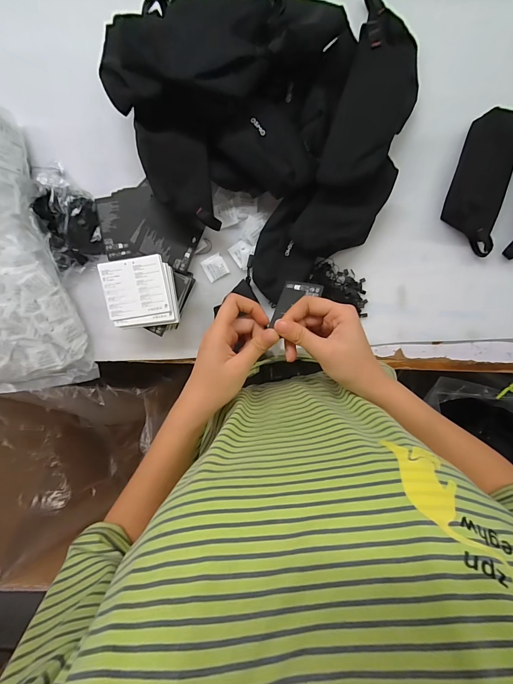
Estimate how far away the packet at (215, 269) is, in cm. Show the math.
Endpoints: (209, 256), (221, 278)
Physical size: about 4.5 cm
Size in the image = sqrt((221 - 209)^2 + (278 - 256)^2) = 25 px
Focal length: about 310 px
Distance from the camera = focal length * physical size / size in the image = 310 * 4.5 / 25 = 55.8 cm
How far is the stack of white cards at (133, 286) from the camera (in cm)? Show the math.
Endpoints: (105, 299), (175, 288)
Physical size: about 11.4 cm
Size in the image = sqrt((175 - 105)^2 + (299 - 288)^2) = 71 px
Distance from the camera = focal length * physical size / size in the image = 310 * 11.4 / 71 = 49.8 cm
